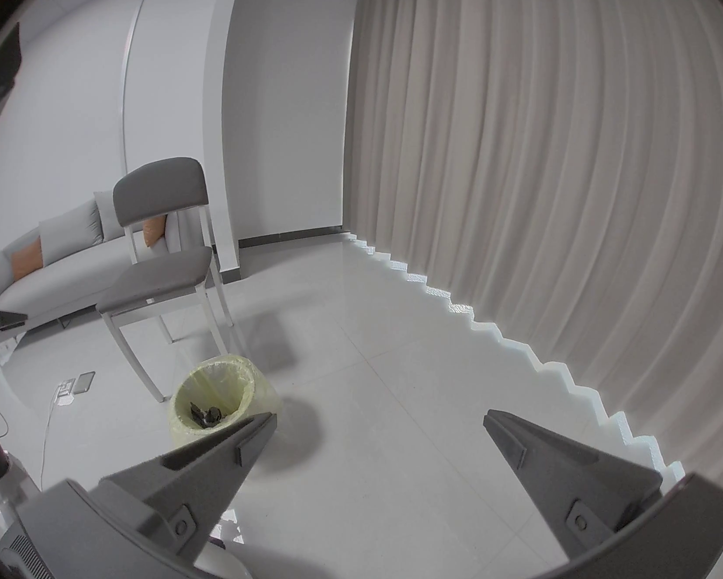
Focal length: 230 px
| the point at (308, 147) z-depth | 1.98 m |
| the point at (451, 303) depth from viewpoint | 1.34 m |
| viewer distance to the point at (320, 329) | 1.09 m |
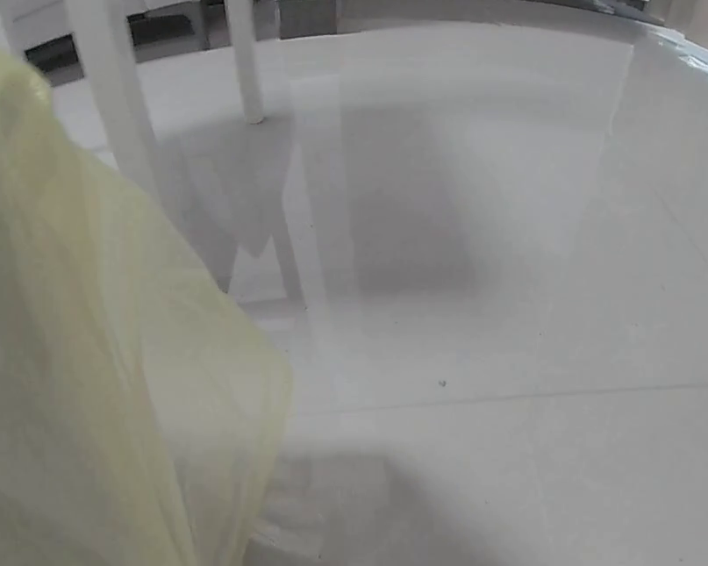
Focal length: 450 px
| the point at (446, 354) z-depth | 0.33 m |
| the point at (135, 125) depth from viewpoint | 0.31 m |
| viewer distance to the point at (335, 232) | 0.46 m |
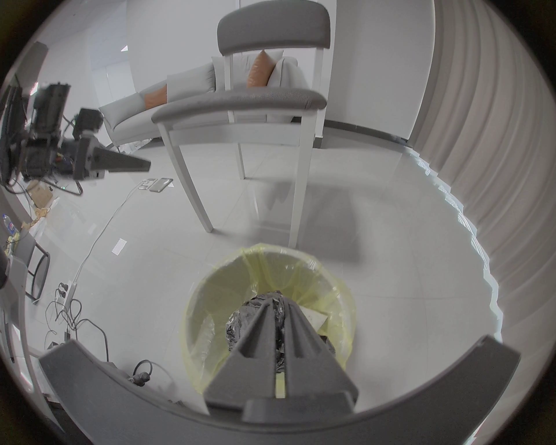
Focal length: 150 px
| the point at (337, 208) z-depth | 0.66 m |
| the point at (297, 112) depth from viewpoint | 0.21 m |
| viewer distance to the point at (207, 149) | 1.10 m |
